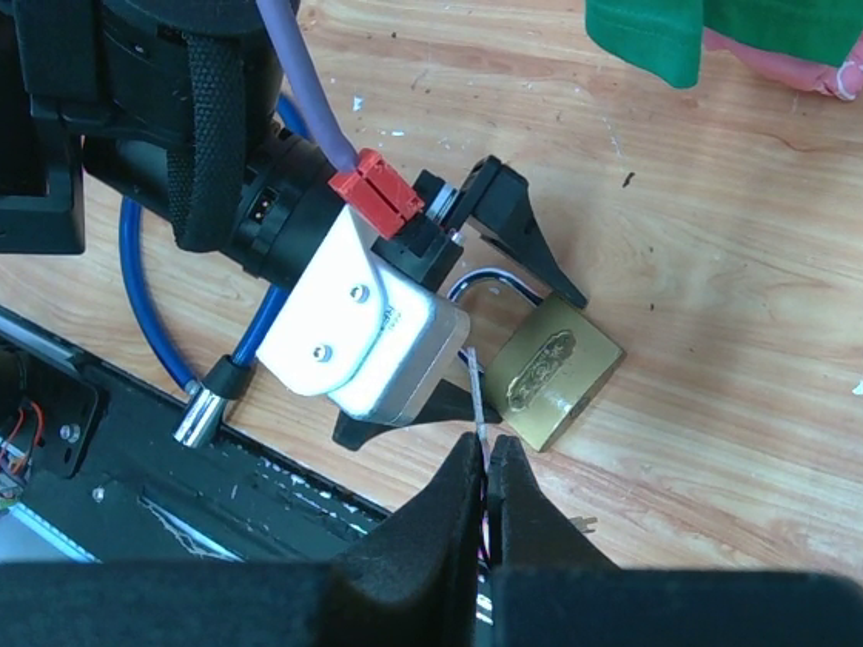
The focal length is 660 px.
Question: Width across the padlock, please.
Answer: 6.6 cm

Question: Depth reading at the padlock?
Answer: 33.2 cm

